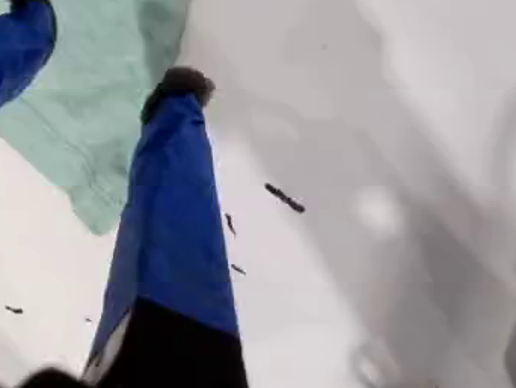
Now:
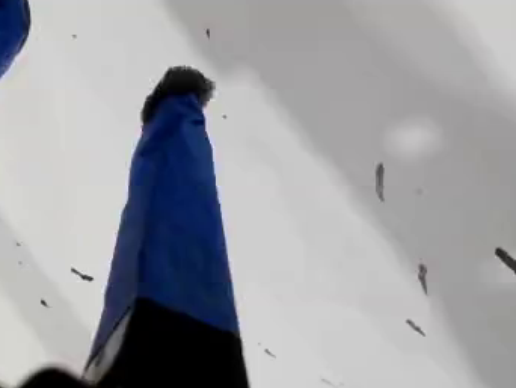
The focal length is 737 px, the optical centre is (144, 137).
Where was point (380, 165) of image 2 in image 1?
hidden
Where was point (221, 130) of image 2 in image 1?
[67, 125]
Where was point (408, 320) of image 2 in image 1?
hidden
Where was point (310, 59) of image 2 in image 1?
[107, 50]
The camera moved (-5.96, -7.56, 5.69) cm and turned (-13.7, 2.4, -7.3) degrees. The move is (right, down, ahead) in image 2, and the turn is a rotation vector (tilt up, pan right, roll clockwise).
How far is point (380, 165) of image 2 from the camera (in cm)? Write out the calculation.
In image 1: hidden, so can't triangulate
Estimated depth: about 19.6 cm
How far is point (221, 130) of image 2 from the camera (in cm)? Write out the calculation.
In image 1: (67, 125)
Lens distortion: small
With the camera's turn undone = (67, 125) rotated by (13.7, -2.4, 7.3) degrees = (46, -68)
Disparity in y = -68 - 130 = -198 px
Pixels from centre = -68 - 137 = -205 px
Depth = (focal length * move down - pixels from centre * move ahead) / disparity = (737 * (-7.56) - (-205) * 5.69) / (-198) = (-5571.72 - (-1166.45)) / (-198) = -4405.27 / (-198) = 22.2 cm
